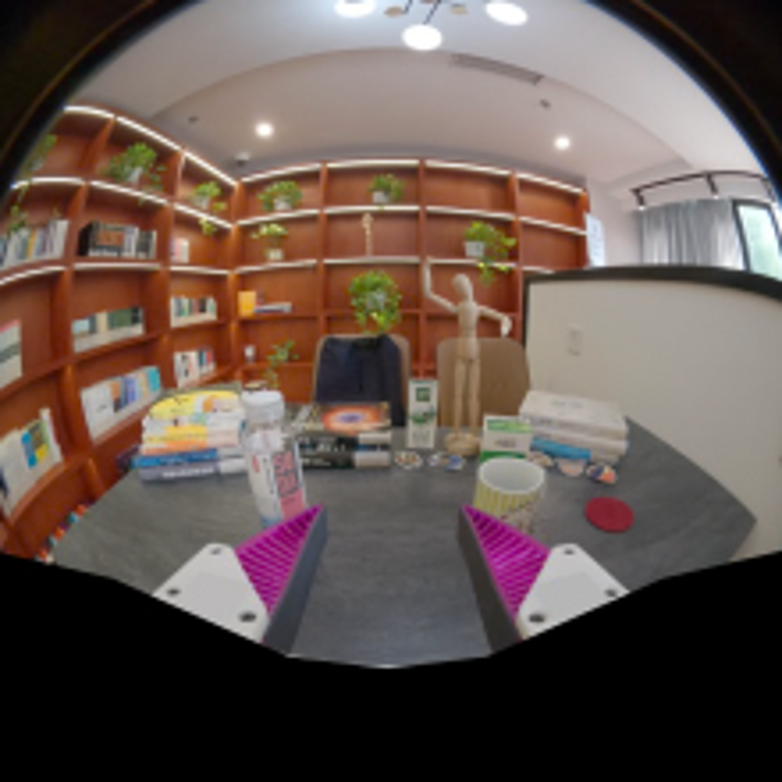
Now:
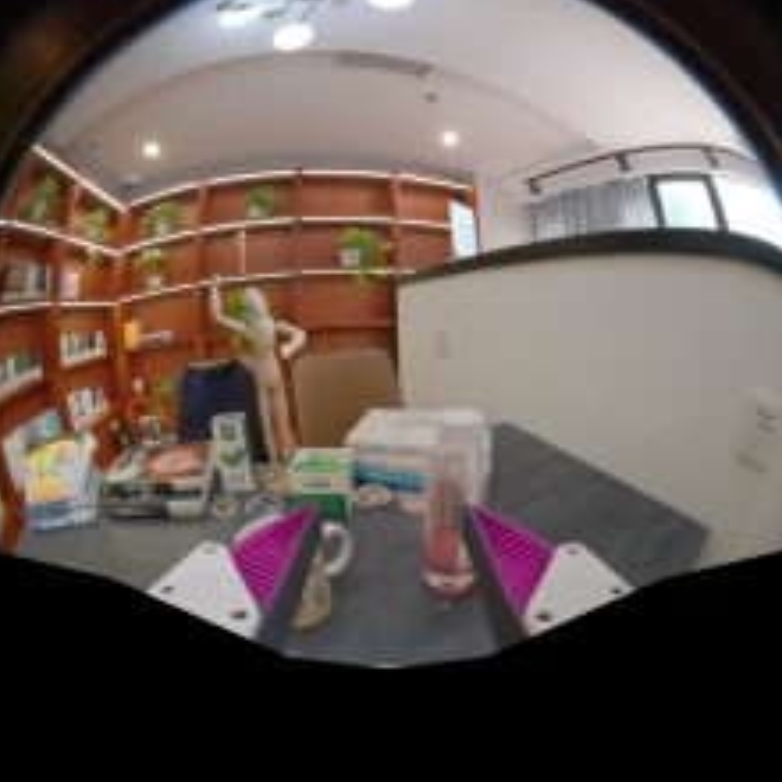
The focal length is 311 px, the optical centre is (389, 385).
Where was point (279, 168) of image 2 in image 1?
[401, 158]
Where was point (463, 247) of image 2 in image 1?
[596, 256]
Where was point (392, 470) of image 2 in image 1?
[555, 440]
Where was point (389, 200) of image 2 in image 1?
[509, 197]
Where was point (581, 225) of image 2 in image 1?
[681, 238]
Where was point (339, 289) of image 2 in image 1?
hidden
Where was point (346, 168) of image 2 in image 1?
[467, 163]
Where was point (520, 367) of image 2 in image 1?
[643, 370]
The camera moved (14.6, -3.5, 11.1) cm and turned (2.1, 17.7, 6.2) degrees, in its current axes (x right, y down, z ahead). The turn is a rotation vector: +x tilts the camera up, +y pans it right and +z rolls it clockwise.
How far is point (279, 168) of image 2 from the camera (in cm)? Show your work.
Match in image 1: (401, 158)
Lens distortion: too large to triangulate
Depth by eye ≈ 189.1 cm
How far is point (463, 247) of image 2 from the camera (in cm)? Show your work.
Match in image 1: (596, 256)
Lens distortion: too large to triangulate
Depth by eye ≈ 92.7 cm
